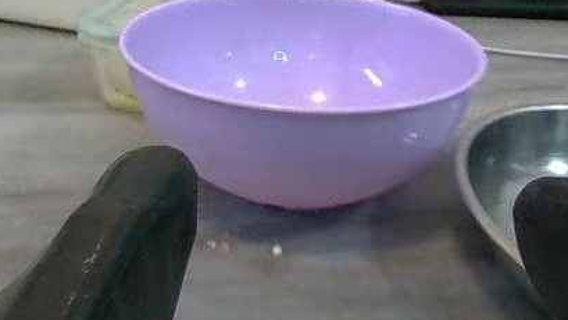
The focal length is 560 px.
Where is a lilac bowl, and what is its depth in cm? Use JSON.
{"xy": [303, 88], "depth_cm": 27.1}
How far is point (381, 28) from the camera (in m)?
0.270
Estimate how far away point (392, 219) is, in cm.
22.4
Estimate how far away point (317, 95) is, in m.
0.271
